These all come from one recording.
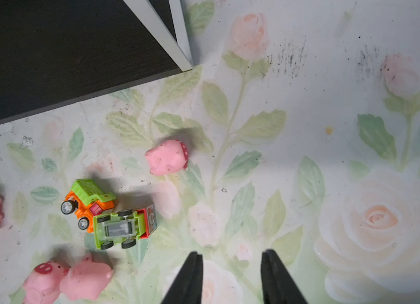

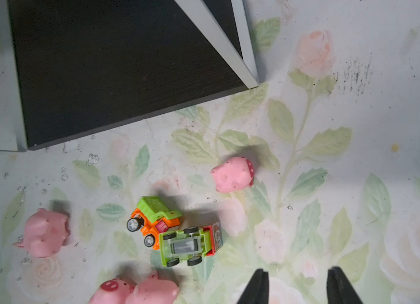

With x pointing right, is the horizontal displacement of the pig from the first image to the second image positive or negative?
positive

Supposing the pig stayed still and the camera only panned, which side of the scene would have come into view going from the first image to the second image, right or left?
left

